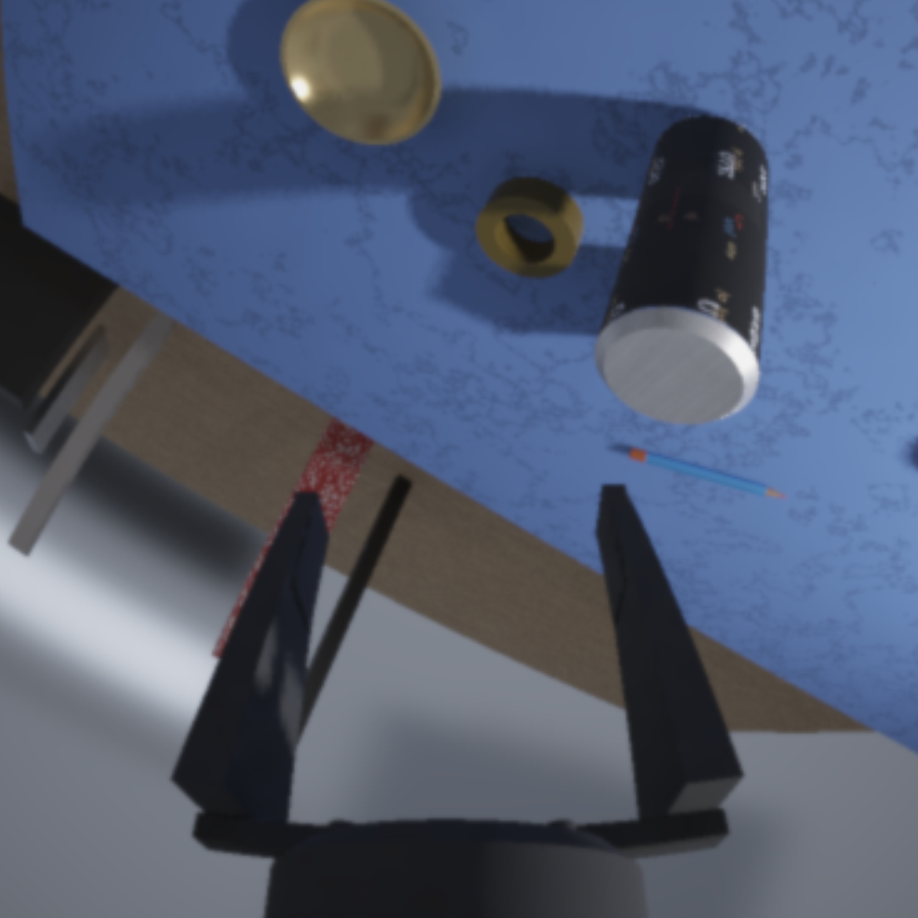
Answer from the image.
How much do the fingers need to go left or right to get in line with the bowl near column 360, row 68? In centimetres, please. That's 5.0 centimetres to the left.
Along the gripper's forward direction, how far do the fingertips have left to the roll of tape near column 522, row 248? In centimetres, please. Close to 20.3 centimetres.
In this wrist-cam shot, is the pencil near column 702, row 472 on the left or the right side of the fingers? Right for the pencil near column 702, row 472.
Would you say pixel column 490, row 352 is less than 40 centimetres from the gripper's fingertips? Yep
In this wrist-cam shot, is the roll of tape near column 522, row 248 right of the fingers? Yep
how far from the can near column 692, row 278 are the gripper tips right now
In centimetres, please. Distance is 9.7 centimetres.
